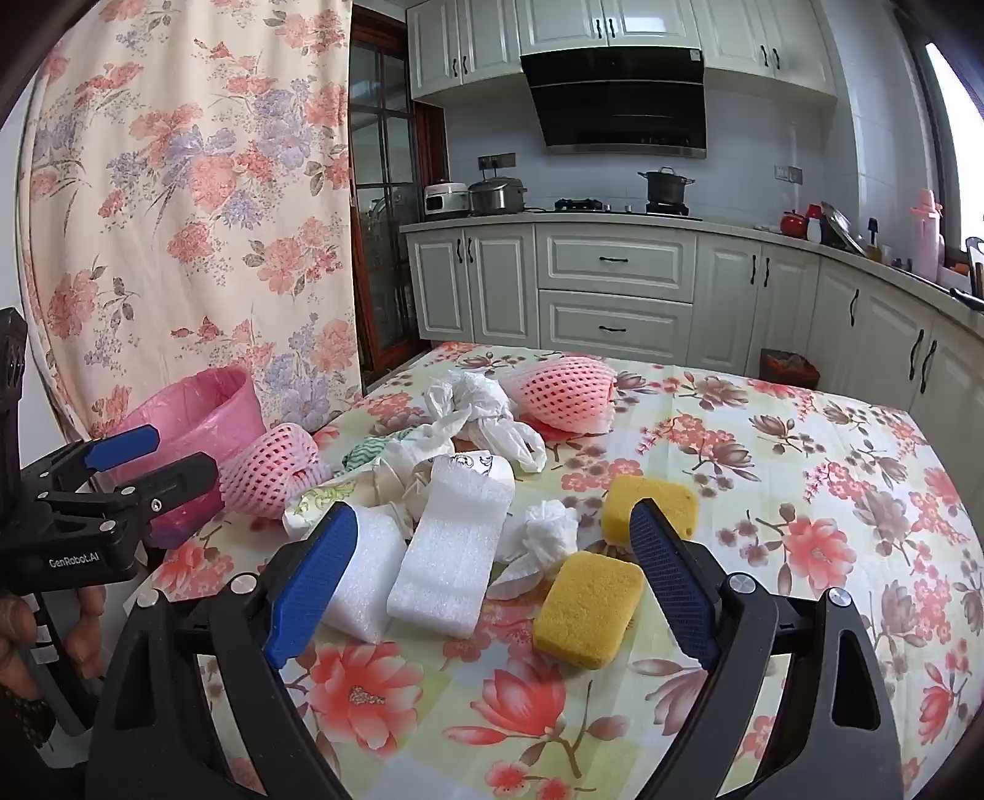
Would you say the white foam strip is narrower than 3 cm? Return a boolean. Answer: false
Could you work out how the yellow sponge at pixel [588, 610] must move to reach the crumpled tissue at pixel [548, 530], in terms of the camera's left/right, up/down and forward/back? Use cm. Answer: 1.8 cm to the left / 3.4 cm up / 4.3 cm forward
the spot where the white foam strip at pixel [456, 548] is: what camera-relative move (left/right, up/down, forward/back) gets the crumpled tissue at pixel [548, 530] there? Use cm. Answer: 5.6 cm to the left / 1.1 cm down / 0.4 cm back
